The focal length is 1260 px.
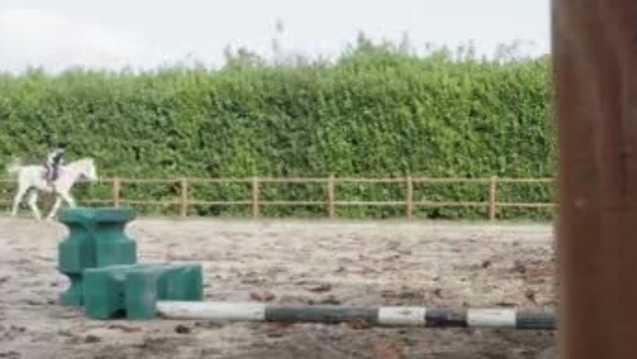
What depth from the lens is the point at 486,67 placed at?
23.6 meters

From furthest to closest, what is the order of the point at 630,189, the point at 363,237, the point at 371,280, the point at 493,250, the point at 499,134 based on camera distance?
the point at 499,134
the point at 363,237
the point at 493,250
the point at 371,280
the point at 630,189

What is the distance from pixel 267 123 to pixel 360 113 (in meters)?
1.90

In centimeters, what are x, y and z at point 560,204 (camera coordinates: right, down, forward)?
(17, 2, 87)

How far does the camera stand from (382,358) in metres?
6.12

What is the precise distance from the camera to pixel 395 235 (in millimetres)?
17085

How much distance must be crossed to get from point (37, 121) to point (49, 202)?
1.94 meters

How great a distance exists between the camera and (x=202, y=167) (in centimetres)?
2482

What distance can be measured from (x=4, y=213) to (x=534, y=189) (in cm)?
1036

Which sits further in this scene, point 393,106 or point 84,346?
point 393,106

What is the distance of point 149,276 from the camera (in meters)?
7.80

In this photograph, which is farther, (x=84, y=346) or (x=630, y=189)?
(x=84, y=346)

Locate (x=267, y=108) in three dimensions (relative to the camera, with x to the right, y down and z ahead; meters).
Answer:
(-0.99, -1.39, 24.62)

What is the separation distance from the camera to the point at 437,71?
2376 centimetres

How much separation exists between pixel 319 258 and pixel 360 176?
1074 centimetres

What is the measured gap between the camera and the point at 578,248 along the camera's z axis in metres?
0.84

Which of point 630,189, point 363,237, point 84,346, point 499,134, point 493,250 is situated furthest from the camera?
point 499,134

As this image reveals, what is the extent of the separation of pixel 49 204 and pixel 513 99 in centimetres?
943

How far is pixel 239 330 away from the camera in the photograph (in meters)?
7.40

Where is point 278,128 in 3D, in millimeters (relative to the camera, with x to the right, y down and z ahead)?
(-770, -987, 24497)

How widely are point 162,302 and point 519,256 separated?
607 centimetres

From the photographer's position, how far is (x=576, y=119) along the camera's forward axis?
2.75 feet
